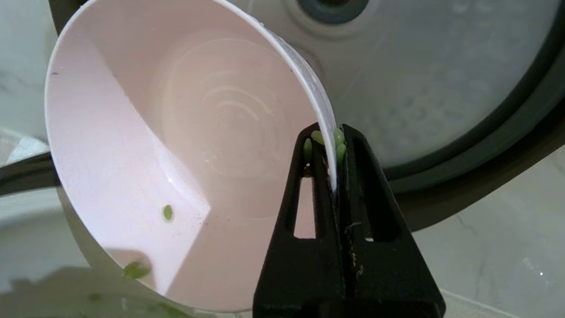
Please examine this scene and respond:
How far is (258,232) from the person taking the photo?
0.179 metres

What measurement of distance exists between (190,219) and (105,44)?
0.093 m

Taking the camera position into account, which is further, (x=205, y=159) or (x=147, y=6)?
(x=205, y=159)

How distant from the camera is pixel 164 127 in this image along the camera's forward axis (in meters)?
0.181

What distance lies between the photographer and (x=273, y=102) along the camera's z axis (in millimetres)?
161

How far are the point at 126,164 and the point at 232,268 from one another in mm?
75

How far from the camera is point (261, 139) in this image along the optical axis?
0.560 feet

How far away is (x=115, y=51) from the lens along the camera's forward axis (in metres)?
0.149

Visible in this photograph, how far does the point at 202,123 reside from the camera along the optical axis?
0.176 m

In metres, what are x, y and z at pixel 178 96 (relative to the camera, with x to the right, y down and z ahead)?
(-0.052, -0.032, 0.173)

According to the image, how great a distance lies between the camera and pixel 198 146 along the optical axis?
0.182m

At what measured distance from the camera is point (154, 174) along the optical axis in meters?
0.183

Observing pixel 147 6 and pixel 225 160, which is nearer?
pixel 147 6

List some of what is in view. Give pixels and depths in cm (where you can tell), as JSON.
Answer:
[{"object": "dimpled silver plate", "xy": [435, 64]}, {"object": "pale pink bowl", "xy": [181, 138], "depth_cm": 18.2}]

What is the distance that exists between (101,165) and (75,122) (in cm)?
2.3

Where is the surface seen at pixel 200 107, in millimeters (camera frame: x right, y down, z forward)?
(-41, -26, 173)

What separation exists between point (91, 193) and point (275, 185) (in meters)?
0.088
